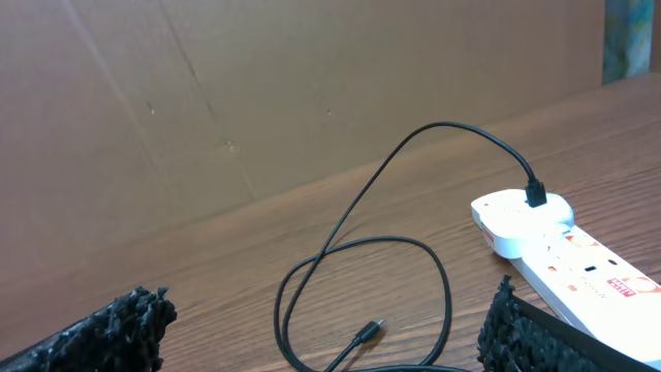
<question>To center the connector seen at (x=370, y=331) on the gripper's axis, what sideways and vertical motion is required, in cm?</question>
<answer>right: 3.6, then down: 16.7</answer>
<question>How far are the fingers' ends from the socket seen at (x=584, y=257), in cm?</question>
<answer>26.7</answer>
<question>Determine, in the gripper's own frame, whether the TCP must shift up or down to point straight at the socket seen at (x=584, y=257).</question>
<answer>down</answer>
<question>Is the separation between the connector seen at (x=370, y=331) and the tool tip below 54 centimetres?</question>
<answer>yes</answer>
